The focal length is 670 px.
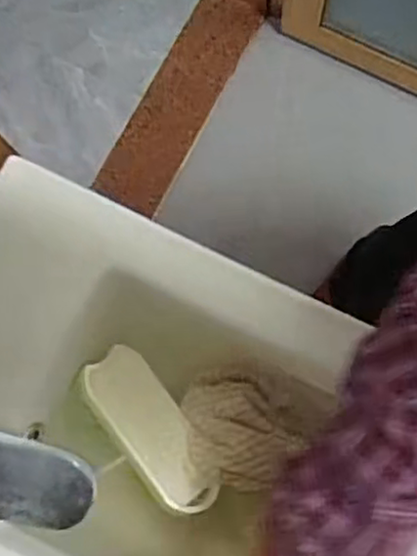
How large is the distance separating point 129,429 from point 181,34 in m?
1.002

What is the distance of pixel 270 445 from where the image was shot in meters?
0.537

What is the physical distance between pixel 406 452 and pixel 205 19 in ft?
3.792

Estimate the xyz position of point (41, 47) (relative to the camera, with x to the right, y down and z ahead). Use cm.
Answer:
(-32.7, -45.6, 131.5)

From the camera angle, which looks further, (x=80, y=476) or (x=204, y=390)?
(x=204, y=390)

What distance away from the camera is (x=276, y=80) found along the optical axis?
1322 millimetres

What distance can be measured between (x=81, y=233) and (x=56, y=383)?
0.411ft

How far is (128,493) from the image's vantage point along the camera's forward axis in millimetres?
630

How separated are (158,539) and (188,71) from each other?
942 millimetres

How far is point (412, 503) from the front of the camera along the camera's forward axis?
0.382 meters

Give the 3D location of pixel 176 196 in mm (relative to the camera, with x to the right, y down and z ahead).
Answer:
(-58, -155, 1263)

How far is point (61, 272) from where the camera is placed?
0.547 metres

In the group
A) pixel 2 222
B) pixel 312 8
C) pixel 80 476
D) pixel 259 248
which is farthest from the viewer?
pixel 259 248

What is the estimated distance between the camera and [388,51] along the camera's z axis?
1.193m

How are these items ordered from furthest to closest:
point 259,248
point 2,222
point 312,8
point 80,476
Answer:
point 259,248 → point 312,8 → point 2,222 → point 80,476

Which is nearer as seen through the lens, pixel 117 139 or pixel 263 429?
pixel 263 429

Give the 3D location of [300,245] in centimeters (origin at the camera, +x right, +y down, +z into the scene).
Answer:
(18.3, -6.5, 131.5)

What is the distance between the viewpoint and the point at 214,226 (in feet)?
4.216

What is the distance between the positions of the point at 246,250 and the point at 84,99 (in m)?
0.430

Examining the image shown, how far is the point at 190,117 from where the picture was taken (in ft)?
4.318

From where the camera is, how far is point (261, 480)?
537 millimetres

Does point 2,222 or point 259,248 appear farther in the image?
point 259,248

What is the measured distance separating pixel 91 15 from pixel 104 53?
9.2cm
